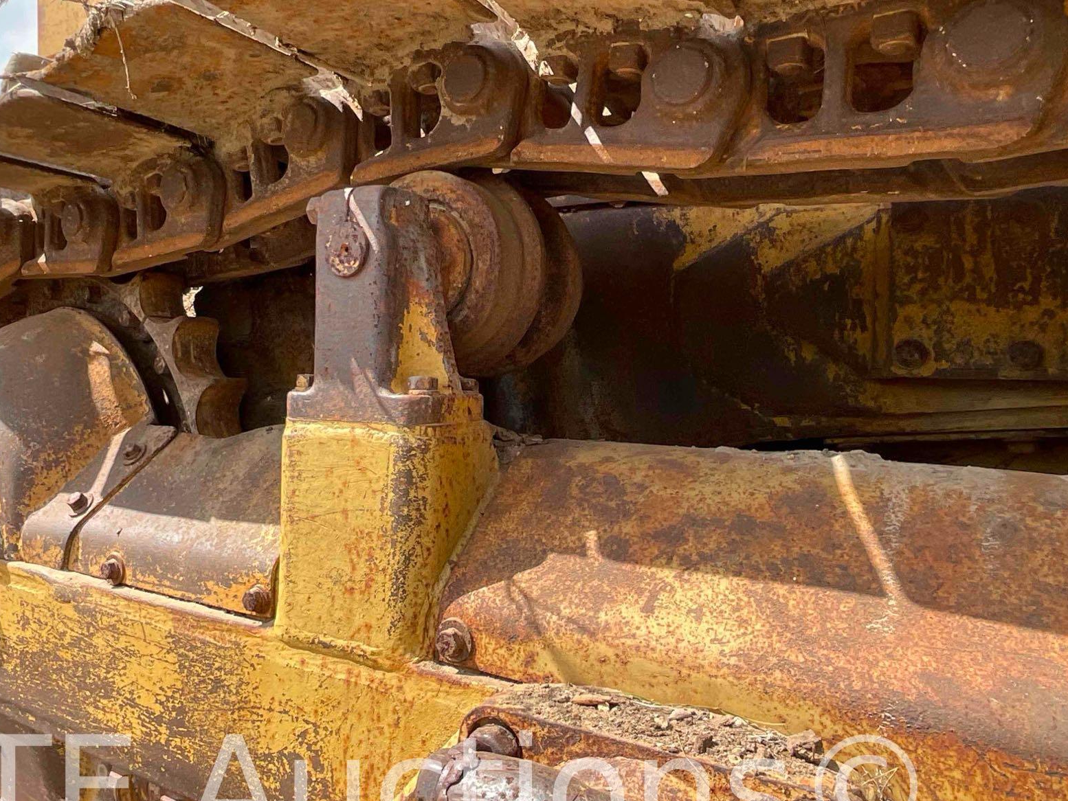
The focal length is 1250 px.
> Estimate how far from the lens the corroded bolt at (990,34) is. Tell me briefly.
83.4 cm from the camera.
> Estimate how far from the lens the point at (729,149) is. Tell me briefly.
94.8 cm from the camera.
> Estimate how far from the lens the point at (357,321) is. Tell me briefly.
105.1 cm from the camera.
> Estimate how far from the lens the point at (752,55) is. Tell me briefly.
94.6 cm from the camera.
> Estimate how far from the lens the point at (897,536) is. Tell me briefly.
90.8 cm from the camera.
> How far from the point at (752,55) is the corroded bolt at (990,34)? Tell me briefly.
Straight line: 17.4 cm.
